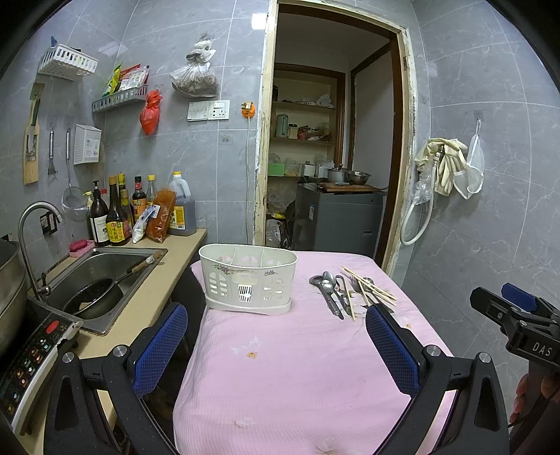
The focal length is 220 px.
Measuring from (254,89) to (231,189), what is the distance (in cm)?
43.8

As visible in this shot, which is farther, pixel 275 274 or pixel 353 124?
pixel 353 124

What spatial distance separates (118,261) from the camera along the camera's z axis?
0.61 meters

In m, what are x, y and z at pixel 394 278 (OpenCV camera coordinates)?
(0.683, 0.199, 1.099)

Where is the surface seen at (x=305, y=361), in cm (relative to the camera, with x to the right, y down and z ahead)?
(4.8, 19.9, 32.4)

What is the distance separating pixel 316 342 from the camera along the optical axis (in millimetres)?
369

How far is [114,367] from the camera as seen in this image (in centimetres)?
5.3

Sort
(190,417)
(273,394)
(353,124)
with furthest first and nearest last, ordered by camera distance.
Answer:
(353,124), (273,394), (190,417)

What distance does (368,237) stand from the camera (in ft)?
4.72

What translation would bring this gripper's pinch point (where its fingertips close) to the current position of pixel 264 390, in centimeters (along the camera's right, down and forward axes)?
(-1.8, 18.3, 13.6)

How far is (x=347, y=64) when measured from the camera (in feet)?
5.03

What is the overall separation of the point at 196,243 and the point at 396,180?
1000 millimetres

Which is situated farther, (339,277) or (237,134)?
(237,134)

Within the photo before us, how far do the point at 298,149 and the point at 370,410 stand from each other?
7.325 ft

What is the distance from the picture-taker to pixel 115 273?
0.60 metres

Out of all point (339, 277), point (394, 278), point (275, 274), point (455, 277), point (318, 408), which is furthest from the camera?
point (394, 278)

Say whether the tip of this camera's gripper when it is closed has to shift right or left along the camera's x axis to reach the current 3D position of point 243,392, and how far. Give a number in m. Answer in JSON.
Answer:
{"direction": "left", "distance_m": 0.049}

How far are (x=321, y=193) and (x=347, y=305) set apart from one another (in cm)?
93.5

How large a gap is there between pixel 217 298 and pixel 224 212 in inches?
20.99

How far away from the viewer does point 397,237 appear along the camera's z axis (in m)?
1.02

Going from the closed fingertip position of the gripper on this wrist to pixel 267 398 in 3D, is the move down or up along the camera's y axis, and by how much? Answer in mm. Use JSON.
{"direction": "down", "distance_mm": 188}

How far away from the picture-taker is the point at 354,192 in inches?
52.16

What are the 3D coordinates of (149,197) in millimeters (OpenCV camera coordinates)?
(-540, -195, 788)

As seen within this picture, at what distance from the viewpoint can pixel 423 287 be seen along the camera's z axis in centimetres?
91.6

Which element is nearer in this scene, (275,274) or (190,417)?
(190,417)

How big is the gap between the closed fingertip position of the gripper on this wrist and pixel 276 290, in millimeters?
283

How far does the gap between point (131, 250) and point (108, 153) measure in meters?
0.52
